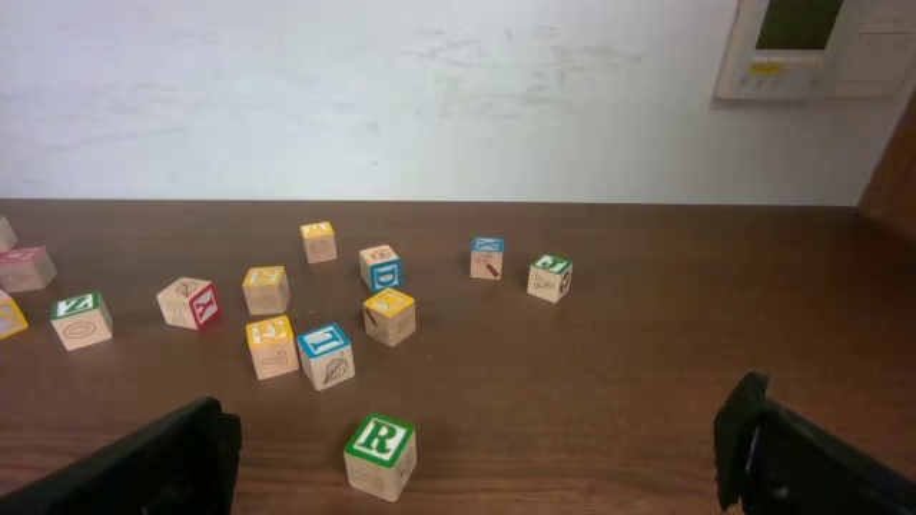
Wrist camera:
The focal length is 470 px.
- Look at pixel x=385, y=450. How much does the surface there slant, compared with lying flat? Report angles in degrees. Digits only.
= 2
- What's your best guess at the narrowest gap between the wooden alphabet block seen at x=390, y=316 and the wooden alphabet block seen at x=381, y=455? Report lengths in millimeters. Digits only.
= 96
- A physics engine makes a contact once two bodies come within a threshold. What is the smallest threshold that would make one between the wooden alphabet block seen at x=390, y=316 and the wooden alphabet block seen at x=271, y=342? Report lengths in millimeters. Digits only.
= 55
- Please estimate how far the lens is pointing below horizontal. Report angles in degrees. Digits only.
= 30
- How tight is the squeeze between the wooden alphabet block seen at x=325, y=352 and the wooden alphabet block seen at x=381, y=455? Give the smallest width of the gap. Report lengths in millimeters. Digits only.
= 66
